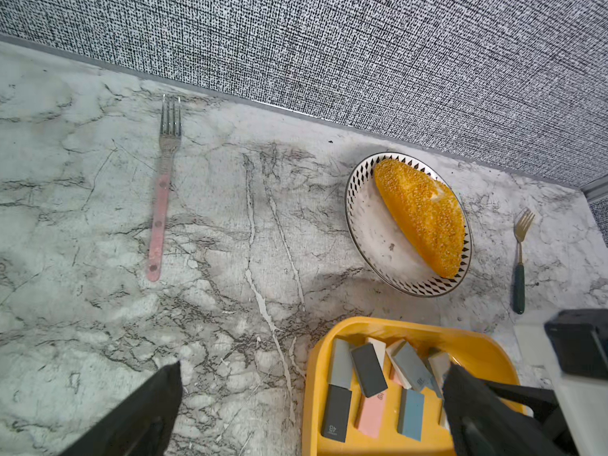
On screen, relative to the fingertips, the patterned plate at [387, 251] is higher.
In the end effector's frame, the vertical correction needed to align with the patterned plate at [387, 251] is 109 millimeters down.
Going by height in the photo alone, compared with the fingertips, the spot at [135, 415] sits lower.
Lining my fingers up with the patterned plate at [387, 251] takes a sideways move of 111 millimeters right.
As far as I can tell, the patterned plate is 368 millimeters from the camera.
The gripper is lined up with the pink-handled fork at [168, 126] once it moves 173 millimeters left and 40 millimeters up.
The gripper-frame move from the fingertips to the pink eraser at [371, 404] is 69 millimeters right, 200 millimeters down and 111 millimeters forward.
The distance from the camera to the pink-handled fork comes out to 337 millimeters.
